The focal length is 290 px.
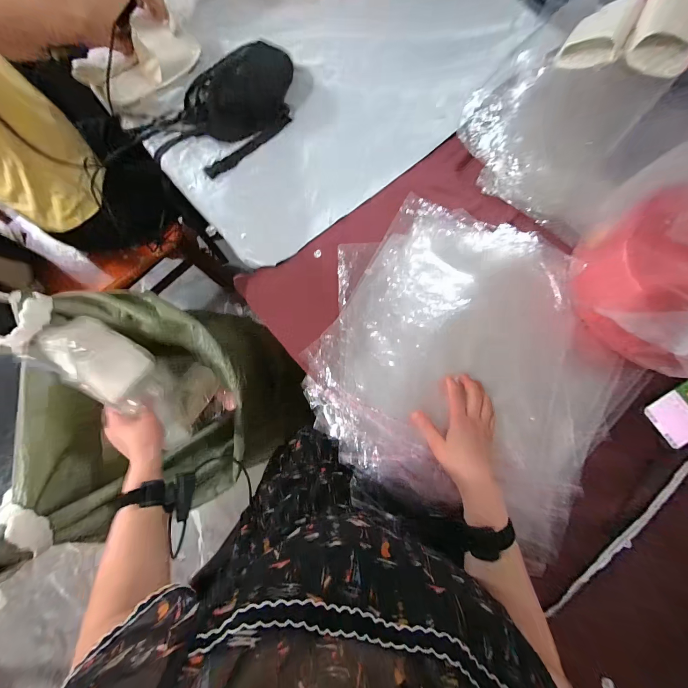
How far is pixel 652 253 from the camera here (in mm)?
448

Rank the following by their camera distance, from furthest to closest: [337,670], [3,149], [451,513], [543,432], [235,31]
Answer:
[235,31]
[3,149]
[543,432]
[451,513]
[337,670]

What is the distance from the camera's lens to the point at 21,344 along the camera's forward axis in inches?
19.42

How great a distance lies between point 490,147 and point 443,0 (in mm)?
543

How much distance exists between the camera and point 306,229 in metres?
0.58

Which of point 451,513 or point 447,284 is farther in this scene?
point 447,284

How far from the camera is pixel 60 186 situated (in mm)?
645

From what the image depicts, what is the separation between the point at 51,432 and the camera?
1.631 feet

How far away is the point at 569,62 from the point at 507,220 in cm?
30.4

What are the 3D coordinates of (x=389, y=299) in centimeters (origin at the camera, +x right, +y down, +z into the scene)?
(7.7, -7.6, 49.7)

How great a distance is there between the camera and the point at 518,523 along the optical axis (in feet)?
1.41

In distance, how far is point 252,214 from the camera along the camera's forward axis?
584 millimetres

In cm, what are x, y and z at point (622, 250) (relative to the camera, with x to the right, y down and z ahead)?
(41.6, -13.9, 43.6)

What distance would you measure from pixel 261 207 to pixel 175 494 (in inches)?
21.11

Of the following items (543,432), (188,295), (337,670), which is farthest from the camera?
(188,295)

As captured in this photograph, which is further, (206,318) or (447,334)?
(206,318)

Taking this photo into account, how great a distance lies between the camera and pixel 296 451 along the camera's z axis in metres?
0.59

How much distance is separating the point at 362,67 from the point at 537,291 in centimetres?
69.3

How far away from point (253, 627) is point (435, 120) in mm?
865

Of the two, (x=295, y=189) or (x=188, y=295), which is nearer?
(x=295, y=189)

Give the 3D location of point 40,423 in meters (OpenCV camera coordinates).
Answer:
(-0.501, 0.132, 0.481)

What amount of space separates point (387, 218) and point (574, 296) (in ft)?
1.18

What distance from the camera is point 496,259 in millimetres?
519
